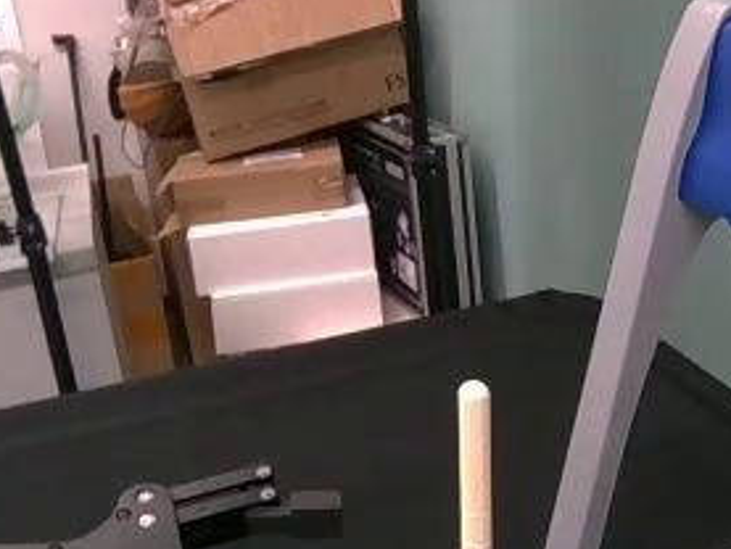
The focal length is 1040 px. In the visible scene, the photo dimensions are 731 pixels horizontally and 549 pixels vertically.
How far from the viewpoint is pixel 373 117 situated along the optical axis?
1.86 meters

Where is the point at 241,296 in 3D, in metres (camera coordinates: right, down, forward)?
(-0.205, 0.035, 1.756)

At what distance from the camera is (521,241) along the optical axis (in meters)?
1.65

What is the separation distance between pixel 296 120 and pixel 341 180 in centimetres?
16.2

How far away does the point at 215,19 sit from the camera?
5.616ft

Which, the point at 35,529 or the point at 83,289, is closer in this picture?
the point at 35,529

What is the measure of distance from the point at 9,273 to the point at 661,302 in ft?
3.17

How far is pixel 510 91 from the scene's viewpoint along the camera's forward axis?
1560 mm

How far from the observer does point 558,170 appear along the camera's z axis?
146.6cm

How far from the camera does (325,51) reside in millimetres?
1777

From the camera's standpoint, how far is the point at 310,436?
25.73 inches

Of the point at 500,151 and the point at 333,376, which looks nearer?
the point at 333,376

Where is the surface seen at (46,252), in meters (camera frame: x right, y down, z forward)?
(-0.342, -0.026, 1.134)

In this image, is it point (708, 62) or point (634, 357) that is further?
point (634, 357)

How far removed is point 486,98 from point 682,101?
1.32 metres

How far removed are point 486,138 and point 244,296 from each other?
1.582 feet

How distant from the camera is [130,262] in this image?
2.19m

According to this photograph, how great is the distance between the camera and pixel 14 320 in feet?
4.01

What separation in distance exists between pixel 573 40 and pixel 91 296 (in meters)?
0.69

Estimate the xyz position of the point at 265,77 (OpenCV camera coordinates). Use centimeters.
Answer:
(-17.2, -34.1, 178.8)

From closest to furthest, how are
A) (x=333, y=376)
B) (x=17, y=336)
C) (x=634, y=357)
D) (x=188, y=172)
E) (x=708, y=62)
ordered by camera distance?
(x=708, y=62)
(x=634, y=357)
(x=333, y=376)
(x=17, y=336)
(x=188, y=172)

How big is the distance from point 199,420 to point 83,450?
7.4 cm

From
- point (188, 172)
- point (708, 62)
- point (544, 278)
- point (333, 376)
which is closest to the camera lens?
point (708, 62)
